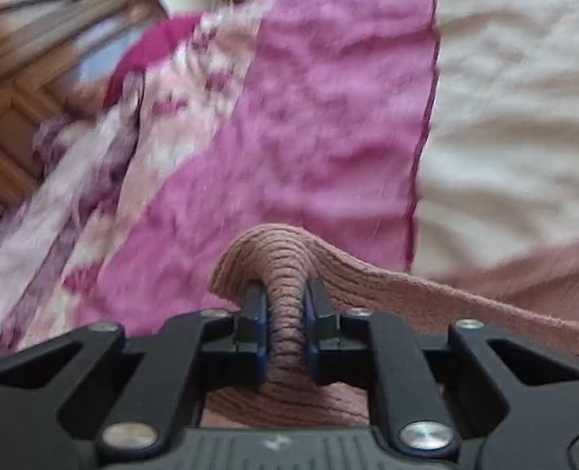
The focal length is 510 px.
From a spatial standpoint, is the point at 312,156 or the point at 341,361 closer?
the point at 341,361

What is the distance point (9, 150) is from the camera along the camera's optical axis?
119.1 centimetres

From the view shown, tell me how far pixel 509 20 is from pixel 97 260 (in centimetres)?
67.3

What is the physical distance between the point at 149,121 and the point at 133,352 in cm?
94.6

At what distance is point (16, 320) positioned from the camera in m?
0.66

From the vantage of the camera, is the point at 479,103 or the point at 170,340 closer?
the point at 170,340

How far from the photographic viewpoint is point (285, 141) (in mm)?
680

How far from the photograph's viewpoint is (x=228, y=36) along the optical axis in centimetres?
114.6

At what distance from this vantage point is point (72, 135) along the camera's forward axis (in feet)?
4.14

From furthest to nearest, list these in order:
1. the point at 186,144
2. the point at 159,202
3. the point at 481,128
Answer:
the point at 186,144, the point at 159,202, the point at 481,128

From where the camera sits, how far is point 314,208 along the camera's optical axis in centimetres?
50.6

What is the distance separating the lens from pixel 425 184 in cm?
43.3

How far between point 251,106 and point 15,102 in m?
0.83

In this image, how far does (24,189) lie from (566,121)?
1.21 meters

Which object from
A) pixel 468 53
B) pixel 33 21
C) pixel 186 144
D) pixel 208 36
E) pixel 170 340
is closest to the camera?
pixel 170 340

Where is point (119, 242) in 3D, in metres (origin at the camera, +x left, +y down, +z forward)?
(0.235, 0.013, 0.678)

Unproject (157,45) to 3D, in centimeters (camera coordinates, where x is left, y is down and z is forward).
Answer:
(36.2, -51.2, 128.6)

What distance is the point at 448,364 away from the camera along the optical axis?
88 mm

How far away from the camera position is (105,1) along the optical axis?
5.562 ft

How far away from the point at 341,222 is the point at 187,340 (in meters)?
0.39

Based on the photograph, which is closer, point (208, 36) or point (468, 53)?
point (468, 53)

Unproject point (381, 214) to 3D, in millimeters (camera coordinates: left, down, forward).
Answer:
(-81, -18, 441)

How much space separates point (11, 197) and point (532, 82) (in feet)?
3.83
